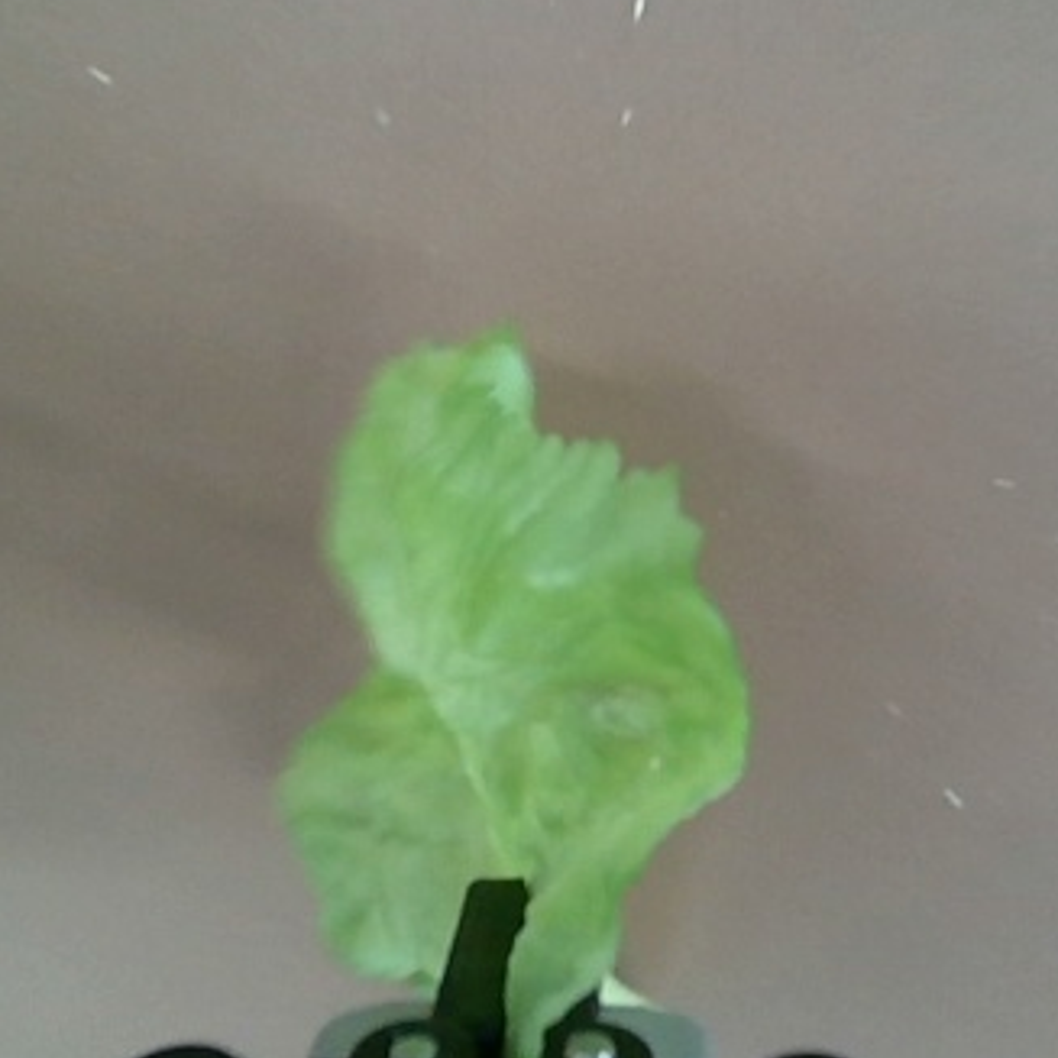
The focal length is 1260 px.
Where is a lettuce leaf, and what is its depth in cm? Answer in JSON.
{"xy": [519, 694], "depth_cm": 15.8}
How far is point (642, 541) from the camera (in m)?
0.16
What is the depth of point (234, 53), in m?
0.18
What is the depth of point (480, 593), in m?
0.16
